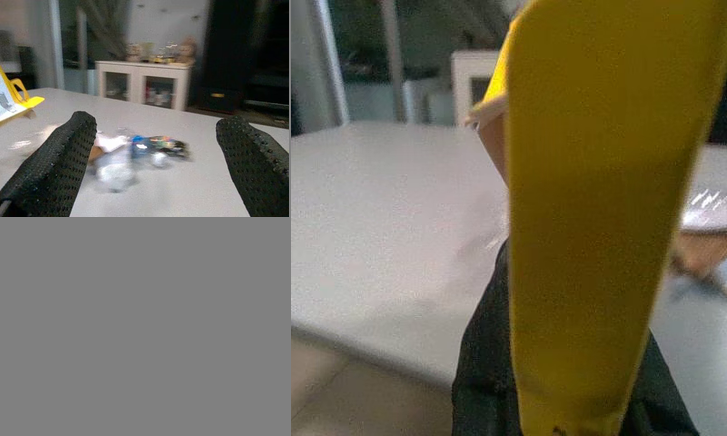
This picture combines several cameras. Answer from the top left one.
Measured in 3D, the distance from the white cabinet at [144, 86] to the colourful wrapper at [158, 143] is 0.870 metres.
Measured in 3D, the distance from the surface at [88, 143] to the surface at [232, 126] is 0.070 metres.
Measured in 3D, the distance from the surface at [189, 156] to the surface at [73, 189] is 0.416 metres.
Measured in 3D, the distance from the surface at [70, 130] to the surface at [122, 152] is 0.348 metres.
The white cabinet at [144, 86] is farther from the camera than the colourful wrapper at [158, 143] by 0.837 metres.
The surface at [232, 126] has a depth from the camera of 0.088 metres.
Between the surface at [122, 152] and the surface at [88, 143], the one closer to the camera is the surface at [88, 143].
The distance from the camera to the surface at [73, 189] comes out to 0.074 metres.
